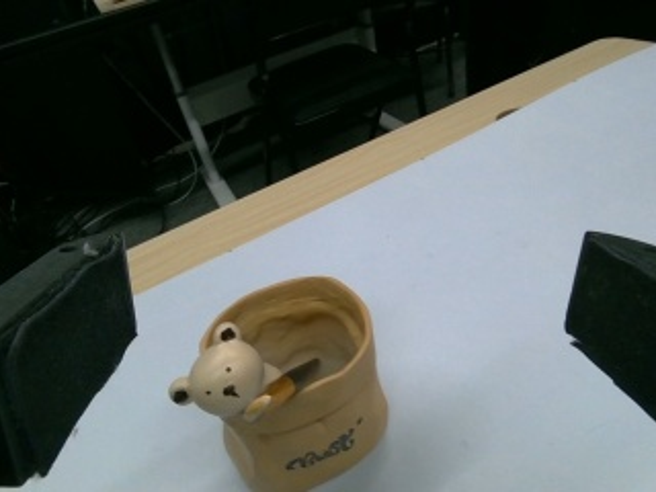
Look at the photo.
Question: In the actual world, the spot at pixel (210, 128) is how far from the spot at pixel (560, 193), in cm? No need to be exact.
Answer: approx. 165 centimeters

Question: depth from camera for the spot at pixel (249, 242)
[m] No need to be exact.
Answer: approx. 0.38 meters

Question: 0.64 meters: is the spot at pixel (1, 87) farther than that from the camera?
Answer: yes

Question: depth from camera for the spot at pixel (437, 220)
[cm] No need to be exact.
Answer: approx. 35 centimeters

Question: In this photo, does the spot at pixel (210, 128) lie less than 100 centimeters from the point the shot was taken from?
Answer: no

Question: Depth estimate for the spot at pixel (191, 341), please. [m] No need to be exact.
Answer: approx. 0.30 meters

